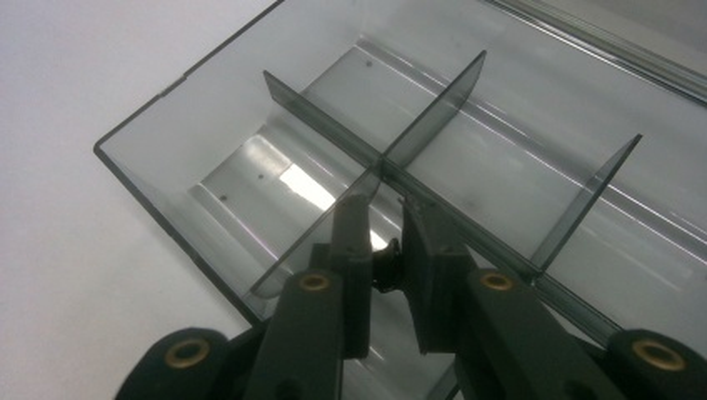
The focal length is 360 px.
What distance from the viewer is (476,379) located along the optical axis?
65 mm

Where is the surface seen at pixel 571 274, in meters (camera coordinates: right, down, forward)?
(0.074, 0.025, 0.122)

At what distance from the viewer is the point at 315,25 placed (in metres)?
0.14

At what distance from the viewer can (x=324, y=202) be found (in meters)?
0.14

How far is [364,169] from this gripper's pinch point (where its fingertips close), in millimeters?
37

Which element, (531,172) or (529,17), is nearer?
(531,172)

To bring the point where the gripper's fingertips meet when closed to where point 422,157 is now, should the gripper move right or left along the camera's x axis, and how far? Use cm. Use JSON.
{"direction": "right", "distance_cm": 1.9}

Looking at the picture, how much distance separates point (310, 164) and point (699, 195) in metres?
0.14

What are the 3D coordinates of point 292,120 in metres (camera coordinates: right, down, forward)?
(-0.026, -0.034, 0.155)

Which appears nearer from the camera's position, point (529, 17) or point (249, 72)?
point (249, 72)

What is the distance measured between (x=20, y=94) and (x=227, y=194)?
13.0cm

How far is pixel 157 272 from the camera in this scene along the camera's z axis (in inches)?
5.48

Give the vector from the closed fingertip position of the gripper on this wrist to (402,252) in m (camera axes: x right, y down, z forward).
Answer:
(0.004, 0.007, -0.017)

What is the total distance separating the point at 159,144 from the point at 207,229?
0.04 m

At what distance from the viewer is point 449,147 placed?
0.476ft

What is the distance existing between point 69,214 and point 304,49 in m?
0.12

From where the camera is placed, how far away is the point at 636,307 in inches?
4.62

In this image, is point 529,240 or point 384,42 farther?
point 384,42

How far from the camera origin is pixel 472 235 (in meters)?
0.13

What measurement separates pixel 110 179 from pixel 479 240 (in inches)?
6.09

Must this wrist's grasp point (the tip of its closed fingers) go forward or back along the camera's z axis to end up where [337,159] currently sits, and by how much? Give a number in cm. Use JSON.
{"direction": "forward", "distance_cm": 3.5}

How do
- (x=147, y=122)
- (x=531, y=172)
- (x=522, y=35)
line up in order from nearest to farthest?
1. (x=147, y=122)
2. (x=531, y=172)
3. (x=522, y=35)

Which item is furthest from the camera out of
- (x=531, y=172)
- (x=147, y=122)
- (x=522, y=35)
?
(x=522, y=35)

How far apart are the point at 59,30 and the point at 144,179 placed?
0.14 m

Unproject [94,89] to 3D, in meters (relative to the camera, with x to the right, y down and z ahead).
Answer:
(-0.128, -0.055, 0.178)

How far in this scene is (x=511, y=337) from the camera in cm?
5.4

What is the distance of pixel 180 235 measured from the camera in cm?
14.3
